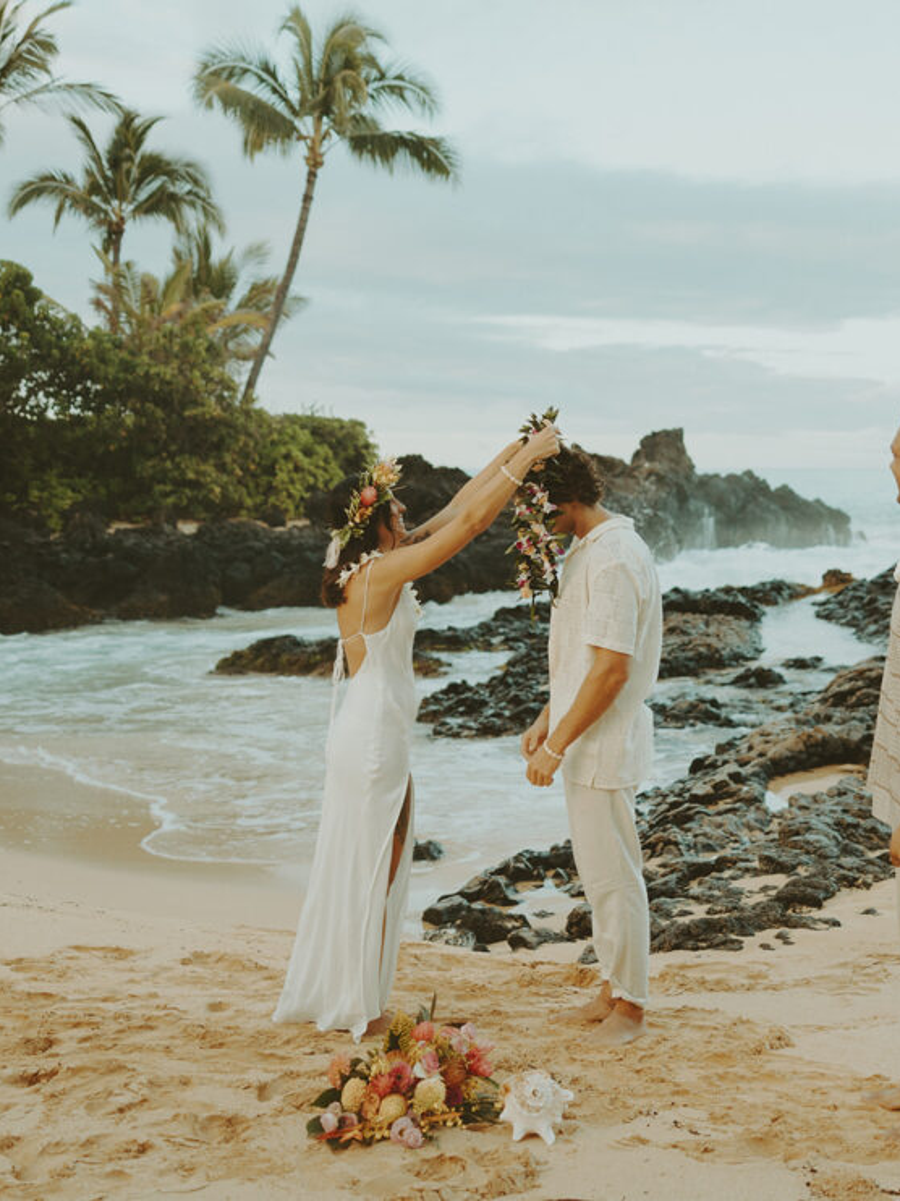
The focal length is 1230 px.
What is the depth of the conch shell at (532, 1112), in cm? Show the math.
Opposite edges: (547, 1072), (516, 1140)
True size ≈ 20.9 cm
Apparent size = √((547 - 516)² + (1140 - 1072)²) = 75 px
Depth = focal length · true size / apparent size = 1230 · 20.9 / 75 = 342.8 cm
